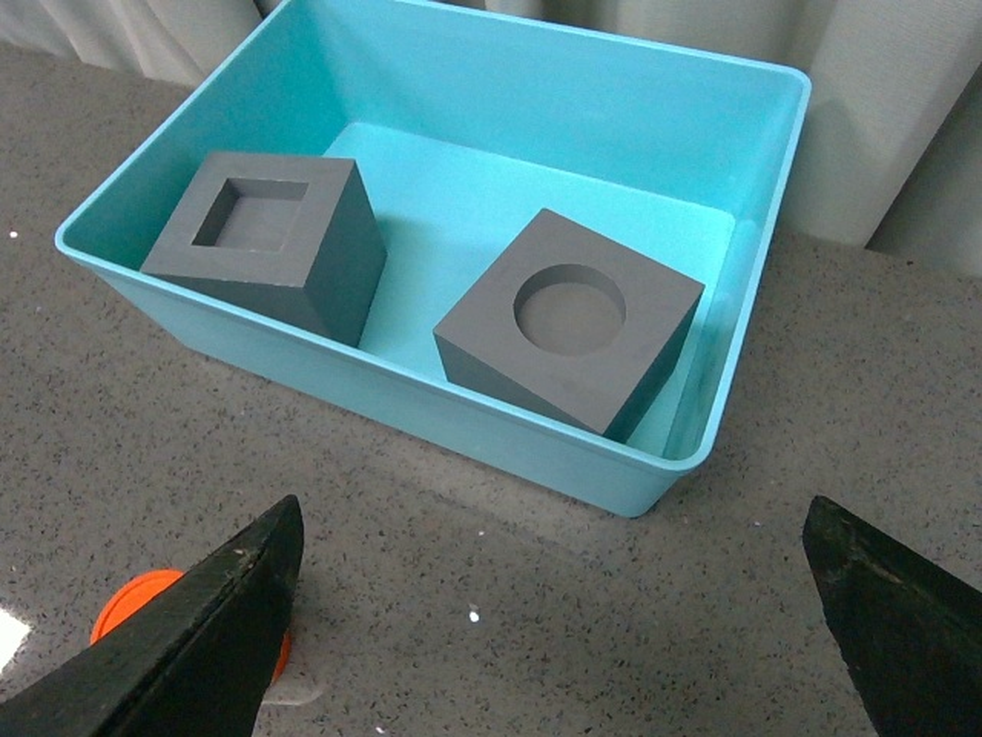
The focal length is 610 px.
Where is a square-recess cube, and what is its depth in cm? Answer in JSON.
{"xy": [273, 237], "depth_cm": 32.9}
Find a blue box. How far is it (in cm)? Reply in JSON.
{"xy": [479, 118], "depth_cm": 42.6}
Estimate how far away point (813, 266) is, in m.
0.382
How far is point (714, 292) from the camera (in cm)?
37.5
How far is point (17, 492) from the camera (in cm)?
34.3
